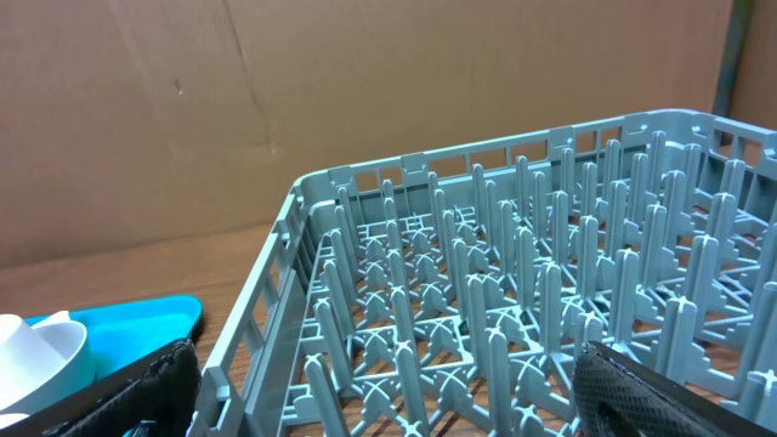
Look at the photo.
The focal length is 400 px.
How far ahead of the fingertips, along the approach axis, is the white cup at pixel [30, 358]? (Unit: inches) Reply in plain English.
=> The along-axis distance from the fingertips to the white cup at pixel [30, 358] works out to 7.0 inches.
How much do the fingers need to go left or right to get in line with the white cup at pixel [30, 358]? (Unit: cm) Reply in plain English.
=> Measured left/right from the fingertips, the white cup at pixel [30, 358] sits 30.1 centimetres to the left.
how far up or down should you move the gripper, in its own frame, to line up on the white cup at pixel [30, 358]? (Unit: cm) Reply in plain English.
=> The gripper's vertical error to the white cup at pixel [30, 358], expressed in its own frame, is 17.6 centimetres down.
